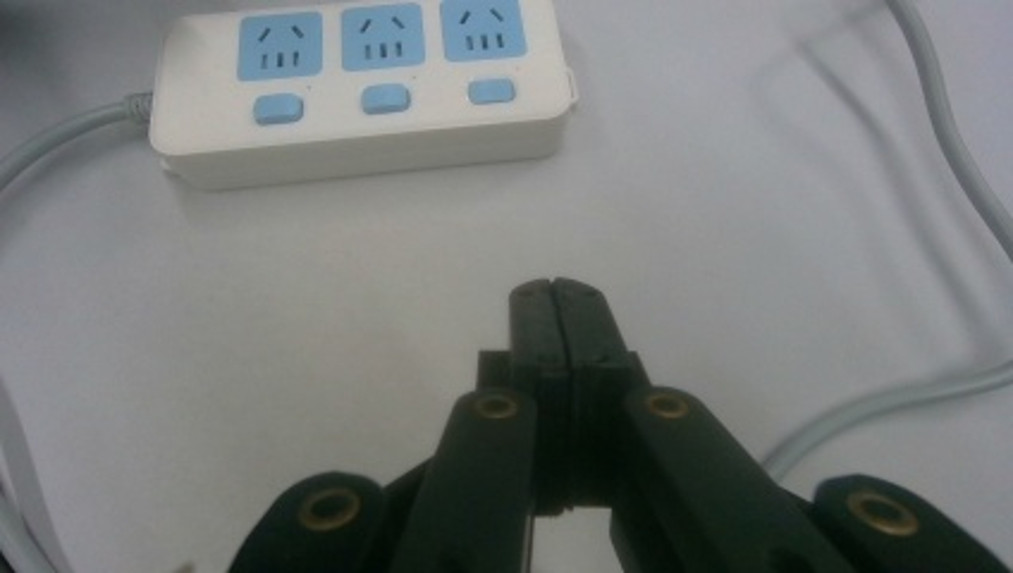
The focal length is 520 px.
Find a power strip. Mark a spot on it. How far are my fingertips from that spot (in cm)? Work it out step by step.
Where the fingertips would meet: at (546, 316), depth ≈ 11.2 cm
Power strip: at (350, 89), depth ≈ 20.6 cm
Ahead = object depth − fingertip depth = 20.6 − 11.2 = 9.4 cm
Right of the fingertips ≈ -7.1 cm
Down from the fingertips ≈ -8.5 cm
Straight-line distance = √(ahead² + right² + down²) = √(9.4² + (-7.1)² + (-8.5)²) = 14.5 cm
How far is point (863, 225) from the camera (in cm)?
22.4
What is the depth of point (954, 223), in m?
0.225
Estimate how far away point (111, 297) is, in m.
0.206
